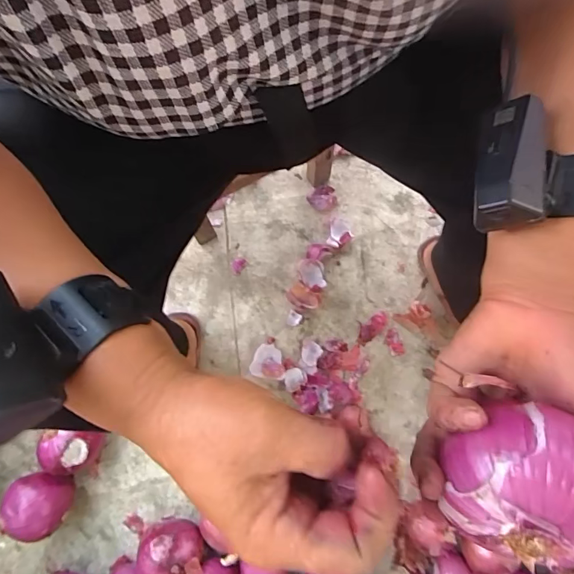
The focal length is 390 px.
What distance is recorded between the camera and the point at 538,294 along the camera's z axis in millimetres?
210

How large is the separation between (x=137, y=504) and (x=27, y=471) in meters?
0.188

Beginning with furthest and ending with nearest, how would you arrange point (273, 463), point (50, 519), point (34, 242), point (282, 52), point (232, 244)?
point (232, 244) > point (50, 519) > point (282, 52) > point (34, 242) > point (273, 463)

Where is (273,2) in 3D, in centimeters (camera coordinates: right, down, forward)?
(-0.7, -15.2, 21.6)

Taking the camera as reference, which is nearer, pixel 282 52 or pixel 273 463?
pixel 273 463

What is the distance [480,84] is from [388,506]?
62.5 cm

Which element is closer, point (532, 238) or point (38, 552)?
point (532, 238)

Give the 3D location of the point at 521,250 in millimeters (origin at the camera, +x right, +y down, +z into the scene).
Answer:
(134, -20, 222)

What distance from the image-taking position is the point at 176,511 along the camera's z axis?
24.57 inches

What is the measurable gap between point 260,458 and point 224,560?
0.511m

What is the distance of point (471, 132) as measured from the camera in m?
0.601

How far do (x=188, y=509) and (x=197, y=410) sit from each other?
1.861 feet

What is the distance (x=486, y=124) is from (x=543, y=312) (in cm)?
10.8

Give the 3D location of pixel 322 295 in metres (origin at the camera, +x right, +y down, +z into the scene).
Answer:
(0.066, 0.017, 0.720)

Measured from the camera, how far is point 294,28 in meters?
0.234

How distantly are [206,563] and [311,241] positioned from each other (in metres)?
0.548

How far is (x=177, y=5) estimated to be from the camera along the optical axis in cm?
18.3

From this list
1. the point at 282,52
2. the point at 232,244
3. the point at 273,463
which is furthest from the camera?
the point at 232,244

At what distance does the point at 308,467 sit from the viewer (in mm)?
159

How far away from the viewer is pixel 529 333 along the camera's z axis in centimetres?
20.8

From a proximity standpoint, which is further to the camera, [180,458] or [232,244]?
[232,244]

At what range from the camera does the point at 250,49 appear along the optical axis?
221mm

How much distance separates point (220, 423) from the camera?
6.32 inches
